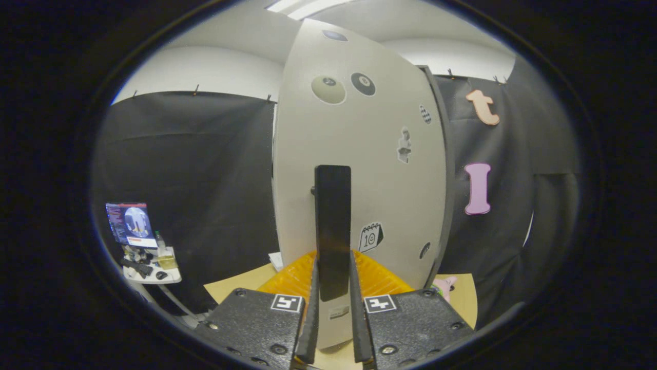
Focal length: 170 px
1. How far back from point 279,264 is point 218,137 along the optical axis?
roughly 0.205m
2. How far is point 227,121 from where the picture was taken?
roughly 0.965m
3. How far back from the lens is point 463,150?
roughly 0.674m
